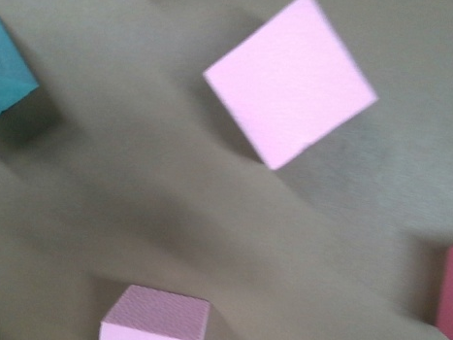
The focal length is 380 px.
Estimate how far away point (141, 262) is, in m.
0.270
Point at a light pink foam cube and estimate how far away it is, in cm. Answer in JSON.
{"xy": [151, 337], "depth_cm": 21.5}
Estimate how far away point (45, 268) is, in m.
0.279
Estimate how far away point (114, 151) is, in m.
0.256
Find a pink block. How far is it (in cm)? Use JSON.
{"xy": [291, 83], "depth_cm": 17.8}
